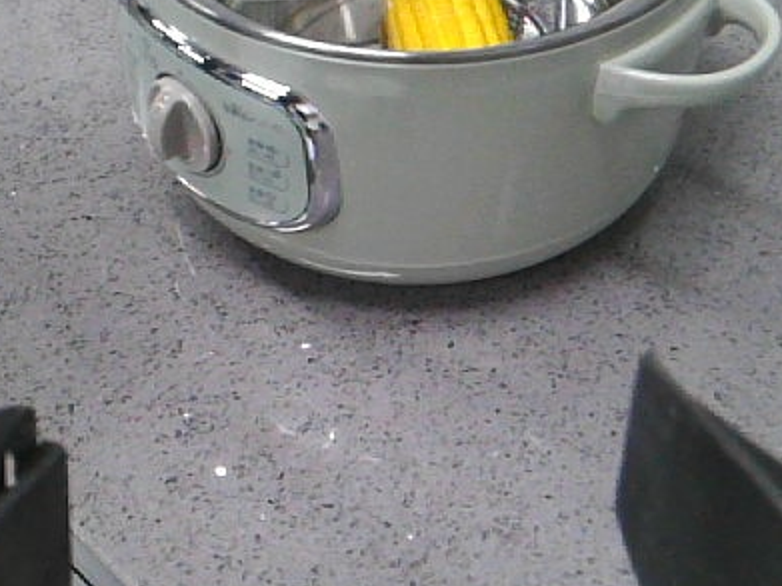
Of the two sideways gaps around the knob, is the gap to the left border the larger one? no
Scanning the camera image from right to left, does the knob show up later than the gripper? yes
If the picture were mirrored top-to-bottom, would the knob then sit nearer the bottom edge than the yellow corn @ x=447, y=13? no
